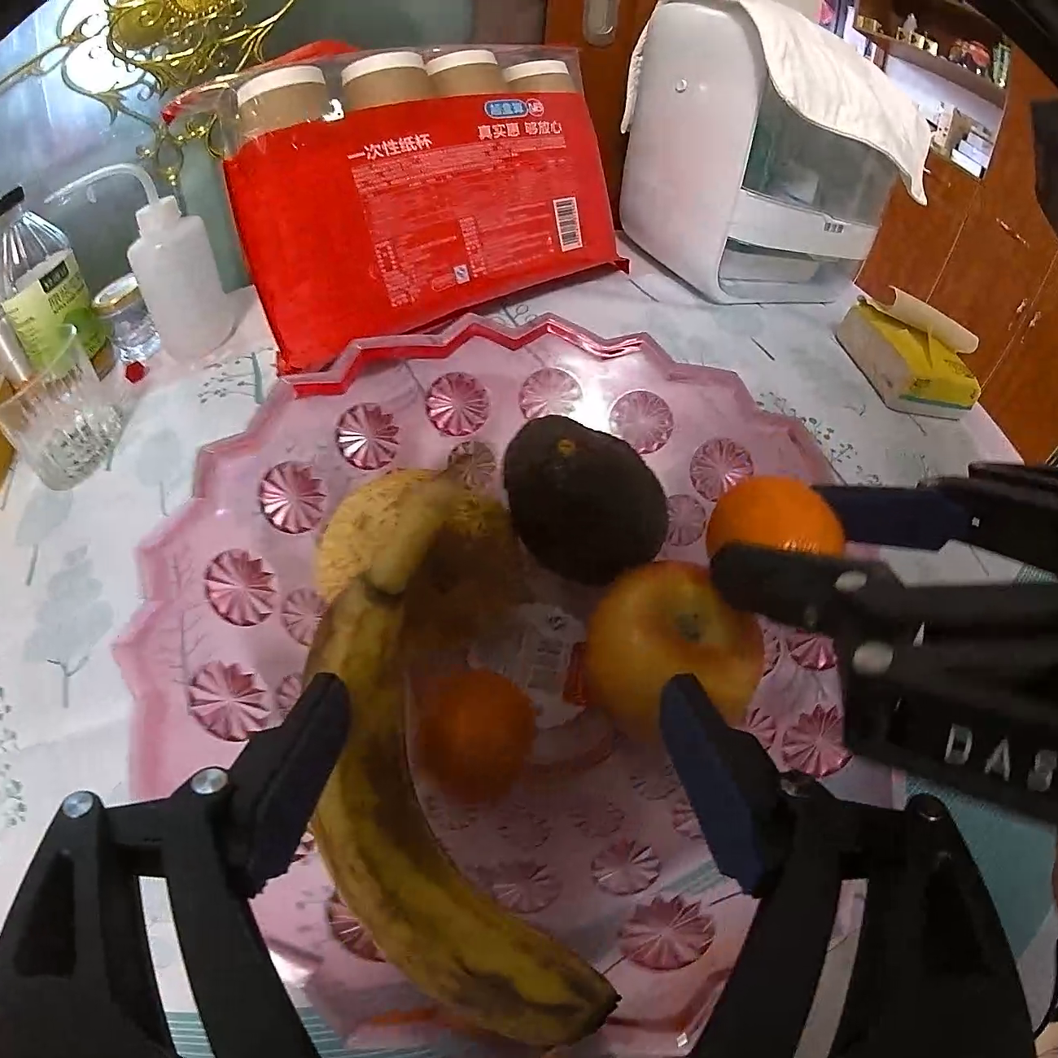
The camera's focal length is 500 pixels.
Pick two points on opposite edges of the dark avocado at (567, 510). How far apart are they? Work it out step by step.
Actual size ≈ 5.2 cm
Endpoints: (524, 548), (636, 452)
Size in pixels = √((636 - 524)² + (548 - 452)²) = 148 px
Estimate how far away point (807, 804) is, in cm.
6.2
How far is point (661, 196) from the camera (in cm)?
33.3
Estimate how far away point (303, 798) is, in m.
0.08
